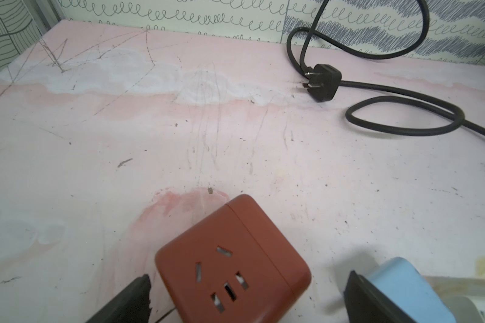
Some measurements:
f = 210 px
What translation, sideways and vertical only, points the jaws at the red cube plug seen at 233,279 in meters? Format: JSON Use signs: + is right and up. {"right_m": -0.007, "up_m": 0.008}
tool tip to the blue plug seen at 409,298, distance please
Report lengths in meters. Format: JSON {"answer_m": 0.102}
